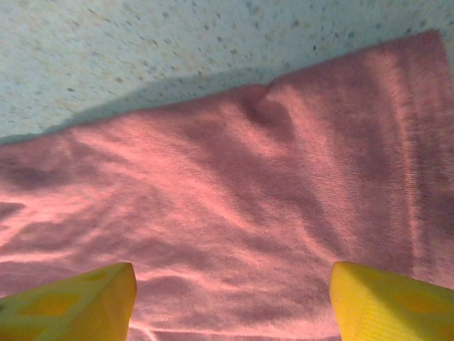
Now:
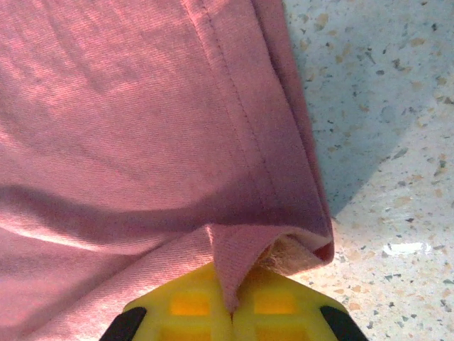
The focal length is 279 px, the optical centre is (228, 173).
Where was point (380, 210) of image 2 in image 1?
out of view
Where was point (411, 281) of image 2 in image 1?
out of view
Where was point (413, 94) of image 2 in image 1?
out of view
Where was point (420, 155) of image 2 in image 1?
out of view
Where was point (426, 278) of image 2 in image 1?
out of view
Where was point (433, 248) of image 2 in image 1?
out of view
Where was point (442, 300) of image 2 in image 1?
out of view
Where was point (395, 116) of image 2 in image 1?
out of view
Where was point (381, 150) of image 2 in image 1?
out of view
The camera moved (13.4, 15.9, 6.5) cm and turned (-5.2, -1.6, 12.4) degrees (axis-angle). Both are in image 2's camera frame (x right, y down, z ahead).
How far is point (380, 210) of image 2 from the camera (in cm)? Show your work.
Same point in image 1: out of view, so can't triangulate
Depth by eye ≈ 9.6 cm
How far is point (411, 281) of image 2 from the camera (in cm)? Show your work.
Same point in image 1: out of view, so can't triangulate
Depth by eye ≈ 10.0 cm
